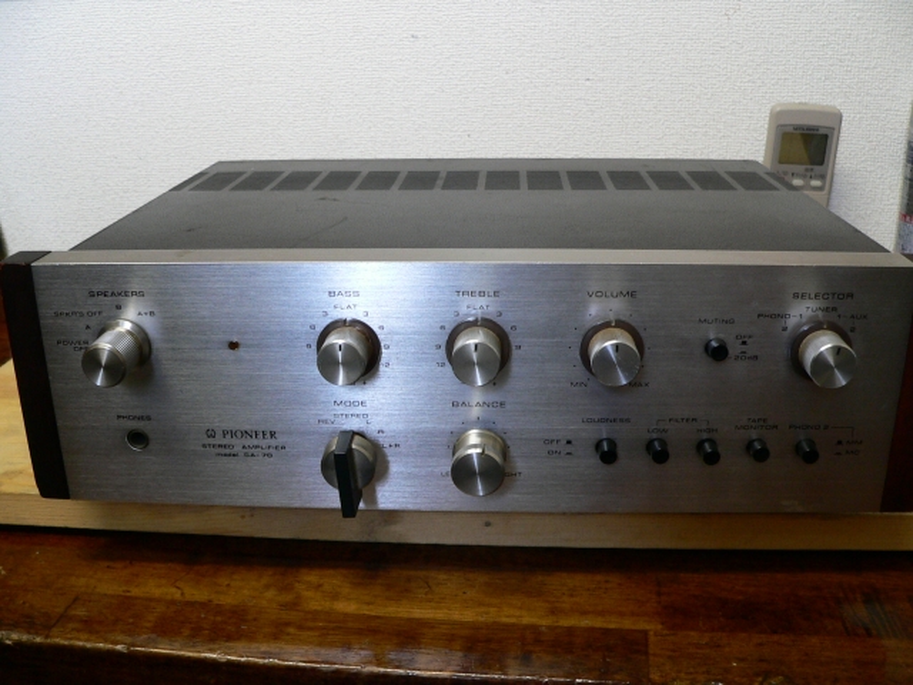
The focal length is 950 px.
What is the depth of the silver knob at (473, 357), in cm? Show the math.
Edge pixels: (477, 319), (477, 387)
True size ≈ 3.1 cm
Size in pixels = 387 - 319 = 68 px
Depth = focal length * true size / size in pixels = 950 * 3.1 / 68 = 43.3 cm
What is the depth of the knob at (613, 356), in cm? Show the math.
Edge pixels: (613, 325), (613, 387)
True size ≈ 2.8 cm
Size in pixels = 387 - 325 = 62 px
Depth = focal length * true size / size in pixels = 950 * 2.8 / 62 = 42.9 cm
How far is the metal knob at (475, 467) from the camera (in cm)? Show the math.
Edge pixels: (478, 428), (478, 496)
True size ≈ 3.2 cm
Size in pixels = 496 - 428 = 68 px
Depth = focal length * true size / size in pixels = 950 * 3.2 / 68 = 44.7 cm
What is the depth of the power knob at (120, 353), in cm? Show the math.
Edge pixels: (141, 327), (89, 380)
True size ≈ 3.5 cm
Size in pixels = sqrt((141 - 89)^2 + (380 - 327)^2) = 74 px
Depth = focal length * true size / size in pixels = 950 * 3.5 / 74 = 44.9 cm
